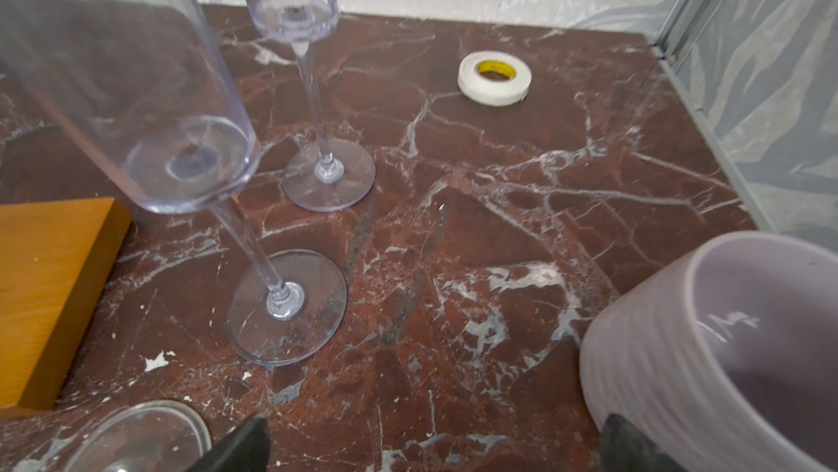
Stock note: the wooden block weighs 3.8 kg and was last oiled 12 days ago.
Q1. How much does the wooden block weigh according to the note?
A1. 3.8 kg

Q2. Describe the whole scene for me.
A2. Two clear stemmed glasses stand on a dark reddish-brown tabletop with pale veins, with an orange-brown wooden block to their left and a large pale purple container on the right. A small white roll with a yellow core lies towards the back, and part of a clear round object shows at the bottom left. Pale, wrinkled sheeting hangs behind the table.

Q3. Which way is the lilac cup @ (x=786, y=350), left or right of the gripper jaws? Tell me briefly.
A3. To bring the tool in line with the lilac cup @ (x=786, y=350), nudge it right.

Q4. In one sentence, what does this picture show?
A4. A dark reddish, marble-patterned table holds two clear stemmed glasses, a white roll of tape, a wooden block, a pale purple container and a clear round object.

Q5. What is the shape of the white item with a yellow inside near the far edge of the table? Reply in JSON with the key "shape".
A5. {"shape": "ring"}

